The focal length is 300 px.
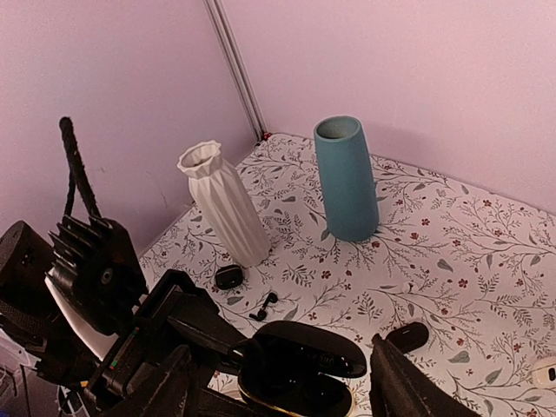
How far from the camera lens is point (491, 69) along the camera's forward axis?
36.1 cm

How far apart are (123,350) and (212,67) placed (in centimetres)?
73.1

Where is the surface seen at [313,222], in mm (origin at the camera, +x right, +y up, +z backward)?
(68, -32, -586)

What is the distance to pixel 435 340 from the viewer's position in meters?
0.36

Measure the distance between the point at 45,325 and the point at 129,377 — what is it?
0.266 feet

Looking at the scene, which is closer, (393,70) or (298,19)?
(393,70)

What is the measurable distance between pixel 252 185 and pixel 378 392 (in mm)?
651

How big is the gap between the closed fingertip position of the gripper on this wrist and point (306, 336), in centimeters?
3.1

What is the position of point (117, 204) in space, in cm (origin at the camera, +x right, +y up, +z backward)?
(-38.1, 0.5, -63.1)

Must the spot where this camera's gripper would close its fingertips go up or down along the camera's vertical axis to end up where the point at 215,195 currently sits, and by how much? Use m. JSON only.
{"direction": "up", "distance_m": 0.069}

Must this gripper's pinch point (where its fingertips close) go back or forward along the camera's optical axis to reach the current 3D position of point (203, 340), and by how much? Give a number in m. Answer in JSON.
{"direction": "forward", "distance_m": 0.047}

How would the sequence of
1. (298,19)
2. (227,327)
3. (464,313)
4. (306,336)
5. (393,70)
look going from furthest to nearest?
1. (298,19)
2. (393,70)
3. (464,313)
4. (227,327)
5. (306,336)

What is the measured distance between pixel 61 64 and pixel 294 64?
1.683ft

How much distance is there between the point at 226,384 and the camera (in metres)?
0.40

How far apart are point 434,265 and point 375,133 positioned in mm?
325

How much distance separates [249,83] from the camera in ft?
2.58

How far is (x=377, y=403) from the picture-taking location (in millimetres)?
82

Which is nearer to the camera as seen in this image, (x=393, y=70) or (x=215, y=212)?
(x=215, y=212)

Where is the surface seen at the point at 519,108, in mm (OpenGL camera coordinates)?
(404, 165, -363)

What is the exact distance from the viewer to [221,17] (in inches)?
25.39

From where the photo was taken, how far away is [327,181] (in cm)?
44.8

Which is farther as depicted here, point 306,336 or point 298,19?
point 298,19

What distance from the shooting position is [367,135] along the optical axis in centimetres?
65.4

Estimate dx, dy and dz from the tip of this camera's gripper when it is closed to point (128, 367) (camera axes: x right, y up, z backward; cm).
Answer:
(-7.9, -3.0, -3.1)

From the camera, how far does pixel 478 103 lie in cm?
41.8

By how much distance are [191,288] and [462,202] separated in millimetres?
537

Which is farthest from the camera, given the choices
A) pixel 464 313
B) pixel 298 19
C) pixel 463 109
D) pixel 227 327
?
pixel 298 19
